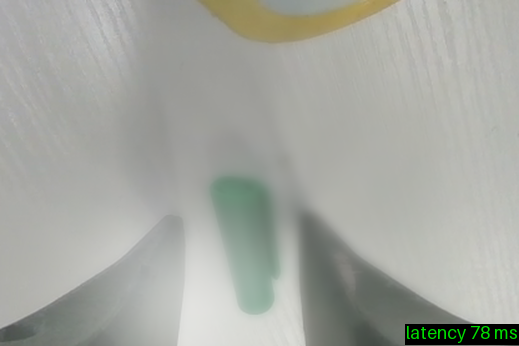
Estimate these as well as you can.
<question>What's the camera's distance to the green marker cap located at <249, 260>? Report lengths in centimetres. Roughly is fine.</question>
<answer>around 14 cm</answer>
